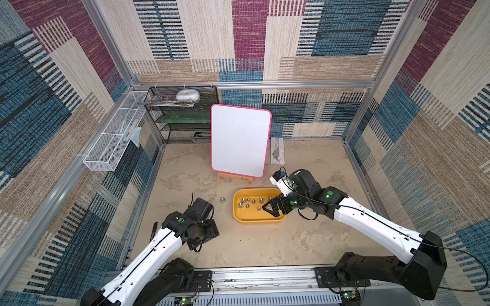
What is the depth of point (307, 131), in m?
1.233
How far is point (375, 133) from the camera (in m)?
1.002
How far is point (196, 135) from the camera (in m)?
1.119
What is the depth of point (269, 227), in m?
0.886
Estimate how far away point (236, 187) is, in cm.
102.4
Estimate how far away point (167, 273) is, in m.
0.608
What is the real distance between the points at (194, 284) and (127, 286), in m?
0.386
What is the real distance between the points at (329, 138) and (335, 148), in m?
0.099
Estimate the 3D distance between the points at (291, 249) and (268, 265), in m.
0.120
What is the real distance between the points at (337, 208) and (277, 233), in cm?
41.4
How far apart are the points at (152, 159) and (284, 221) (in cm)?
83.9
